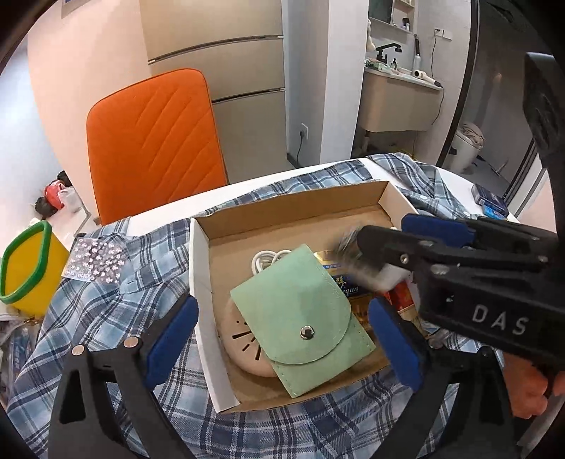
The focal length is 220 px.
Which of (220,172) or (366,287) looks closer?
(366,287)

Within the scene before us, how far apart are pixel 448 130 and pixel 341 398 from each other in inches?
79.83

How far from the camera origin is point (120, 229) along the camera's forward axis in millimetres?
263

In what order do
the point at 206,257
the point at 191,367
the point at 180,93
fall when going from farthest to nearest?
the point at 180,93 → the point at 206,257 → the point at 191,367

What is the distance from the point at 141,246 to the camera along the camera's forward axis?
0.773 feet

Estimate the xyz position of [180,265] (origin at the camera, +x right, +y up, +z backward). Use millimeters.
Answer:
(-113, -33, -223)

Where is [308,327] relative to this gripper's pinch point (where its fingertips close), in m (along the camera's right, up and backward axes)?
(0.019, -0.027, -0.007)

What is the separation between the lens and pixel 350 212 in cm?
26.4

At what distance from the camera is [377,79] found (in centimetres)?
89.8

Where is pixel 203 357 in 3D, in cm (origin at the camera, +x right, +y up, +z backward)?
(-5.5, -8.6, -12.8)

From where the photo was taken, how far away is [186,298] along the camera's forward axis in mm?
97

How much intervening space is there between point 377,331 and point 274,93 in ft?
3.067

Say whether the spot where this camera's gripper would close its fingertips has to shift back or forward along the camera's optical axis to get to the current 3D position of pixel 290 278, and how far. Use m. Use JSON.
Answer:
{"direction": "forward", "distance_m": 0.023}

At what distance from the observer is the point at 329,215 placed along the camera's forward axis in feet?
0.851

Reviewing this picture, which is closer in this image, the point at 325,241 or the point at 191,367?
the point at 191,367

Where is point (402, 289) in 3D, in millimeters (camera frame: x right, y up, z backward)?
(102, -46, -159)

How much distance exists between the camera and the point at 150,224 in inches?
10.54

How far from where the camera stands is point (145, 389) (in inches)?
1.71

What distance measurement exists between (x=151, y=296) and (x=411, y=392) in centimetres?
27.1

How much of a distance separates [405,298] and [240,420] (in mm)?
172

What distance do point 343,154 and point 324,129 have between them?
0.252 metres

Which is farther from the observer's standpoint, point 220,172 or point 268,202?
point 220,172

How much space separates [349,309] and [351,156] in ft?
5.845

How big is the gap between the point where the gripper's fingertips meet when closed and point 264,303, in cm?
2.7

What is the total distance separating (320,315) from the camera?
0.140 meters

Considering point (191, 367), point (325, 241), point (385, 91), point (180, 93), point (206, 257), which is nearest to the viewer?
point (191, 367)

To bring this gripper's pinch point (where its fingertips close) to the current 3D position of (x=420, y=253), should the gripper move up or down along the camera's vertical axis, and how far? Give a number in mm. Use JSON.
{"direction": "up", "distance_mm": 27}
